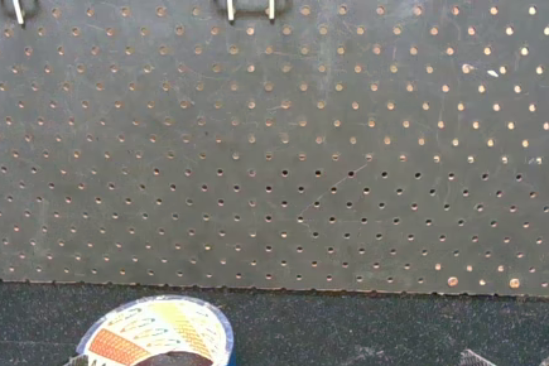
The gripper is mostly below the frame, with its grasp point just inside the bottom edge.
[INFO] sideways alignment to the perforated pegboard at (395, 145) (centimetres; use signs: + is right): 8.5
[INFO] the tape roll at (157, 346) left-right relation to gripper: left
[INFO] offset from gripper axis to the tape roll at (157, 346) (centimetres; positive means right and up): -8.6, -13.8
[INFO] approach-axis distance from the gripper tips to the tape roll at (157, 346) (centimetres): 14.5
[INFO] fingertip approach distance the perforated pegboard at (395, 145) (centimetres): 22.5
